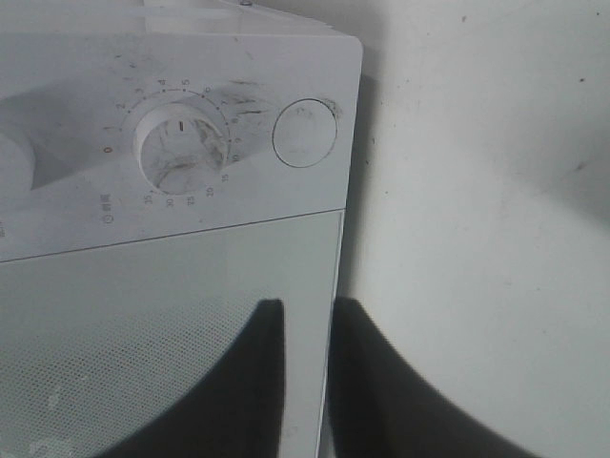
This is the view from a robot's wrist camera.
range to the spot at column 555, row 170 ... 0.166 m.
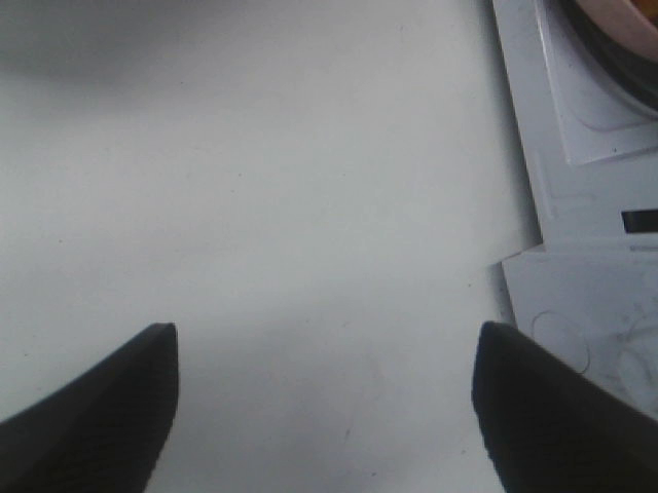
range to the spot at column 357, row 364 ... 0.278 m.
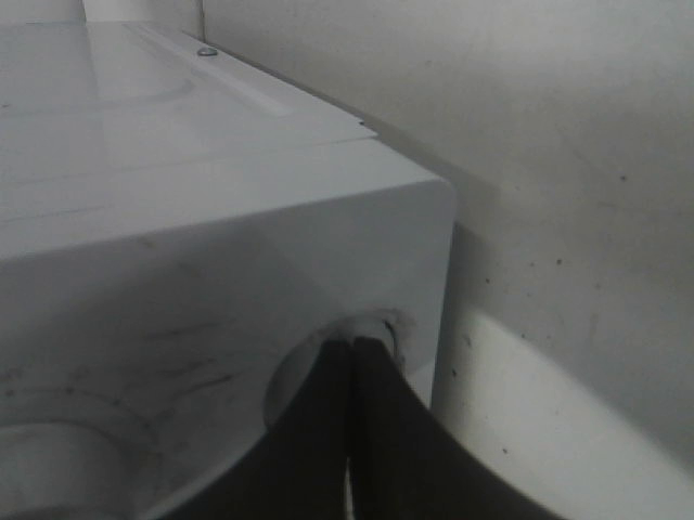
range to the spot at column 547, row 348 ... 0.126 m.
